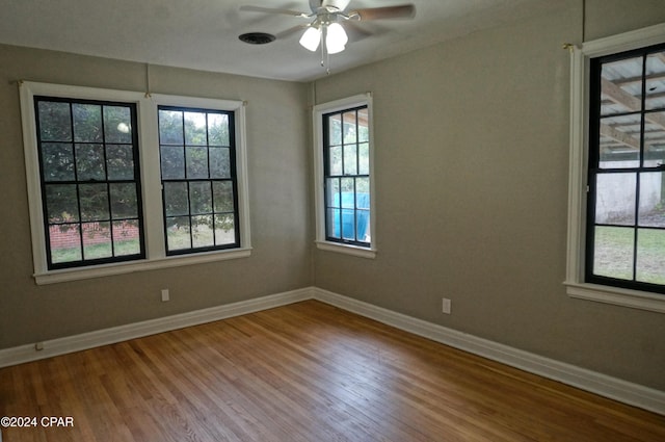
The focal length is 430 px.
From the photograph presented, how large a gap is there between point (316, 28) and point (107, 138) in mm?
2444

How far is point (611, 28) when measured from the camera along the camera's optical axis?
8.90ft

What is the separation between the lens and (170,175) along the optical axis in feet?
14.5

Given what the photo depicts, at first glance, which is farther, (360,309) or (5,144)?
(360,309)

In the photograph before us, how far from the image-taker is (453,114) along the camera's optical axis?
12.1ft

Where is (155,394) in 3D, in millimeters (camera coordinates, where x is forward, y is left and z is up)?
(3088, 1260, -1234)

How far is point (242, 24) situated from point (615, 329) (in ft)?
10.9

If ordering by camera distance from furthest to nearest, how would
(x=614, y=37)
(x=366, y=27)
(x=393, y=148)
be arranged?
(x=393, y=148)
(x=366, y=27)
(x=614, y=37)

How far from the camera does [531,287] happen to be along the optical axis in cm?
323

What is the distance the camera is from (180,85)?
441cm

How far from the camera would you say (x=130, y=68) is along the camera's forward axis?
13.5ft

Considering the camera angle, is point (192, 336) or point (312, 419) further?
point (192, 336)

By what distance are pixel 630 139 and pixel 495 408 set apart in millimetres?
1897

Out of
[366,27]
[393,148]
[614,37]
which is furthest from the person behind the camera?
[393,148]

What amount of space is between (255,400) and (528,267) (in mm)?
2195

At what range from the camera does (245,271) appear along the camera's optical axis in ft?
16.2

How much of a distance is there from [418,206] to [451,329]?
3.73 feet

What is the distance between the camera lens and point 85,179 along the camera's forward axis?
156 inches

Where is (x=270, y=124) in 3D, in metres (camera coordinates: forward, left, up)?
(5.04, 0.72, 1.12)

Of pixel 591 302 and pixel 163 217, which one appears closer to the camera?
pixel 591 302

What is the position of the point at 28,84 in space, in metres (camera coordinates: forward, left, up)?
(3.60, 2.52, 1.13)

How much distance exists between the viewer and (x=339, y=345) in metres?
3.90

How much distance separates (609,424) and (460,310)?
1369mm
